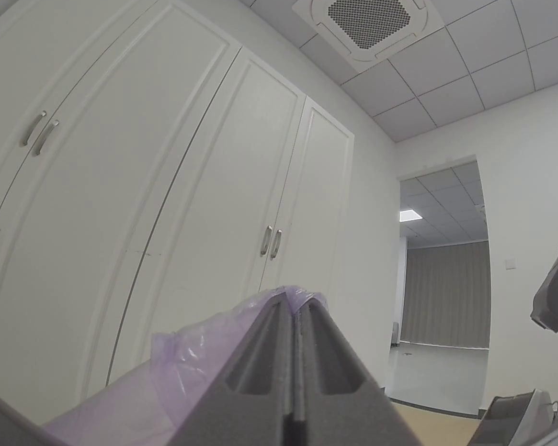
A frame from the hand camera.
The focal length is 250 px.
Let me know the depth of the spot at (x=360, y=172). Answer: About 7.6 ft.
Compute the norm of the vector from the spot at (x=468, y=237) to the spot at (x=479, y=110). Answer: approx 15.7 ft
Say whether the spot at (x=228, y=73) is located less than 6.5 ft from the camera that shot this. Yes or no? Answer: yes
